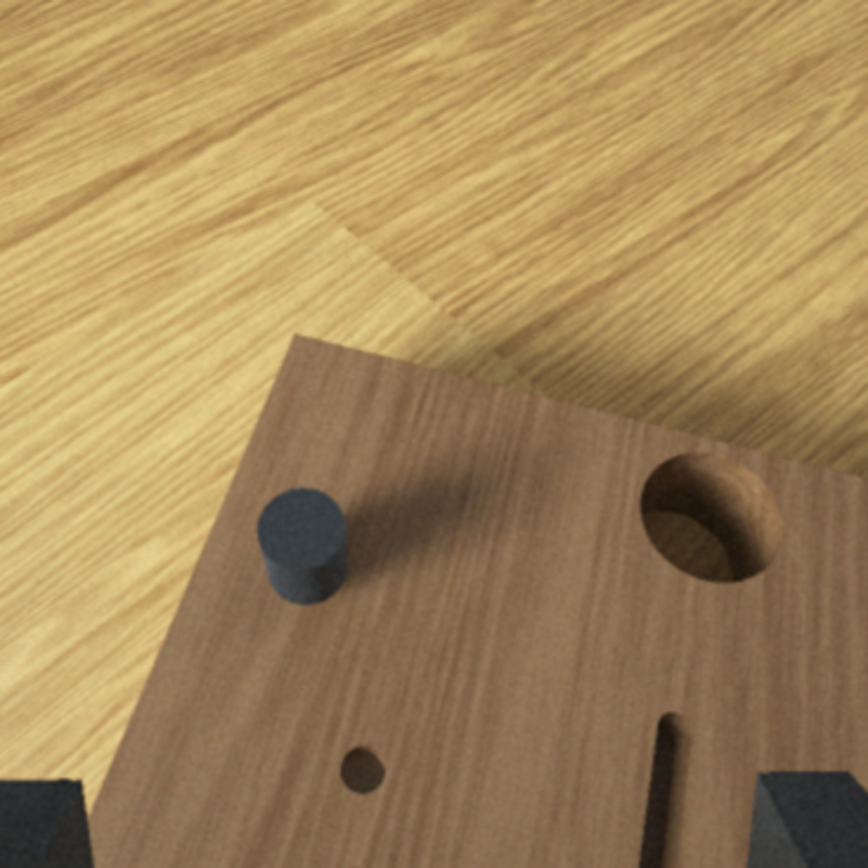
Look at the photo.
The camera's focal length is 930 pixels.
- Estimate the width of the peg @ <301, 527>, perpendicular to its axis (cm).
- about 2cm
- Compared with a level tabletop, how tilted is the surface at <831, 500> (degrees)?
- about 0°
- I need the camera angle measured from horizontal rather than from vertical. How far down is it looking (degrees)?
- about 61°
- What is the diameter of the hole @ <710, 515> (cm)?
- about 4cm
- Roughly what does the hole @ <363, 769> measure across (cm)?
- about 1cm
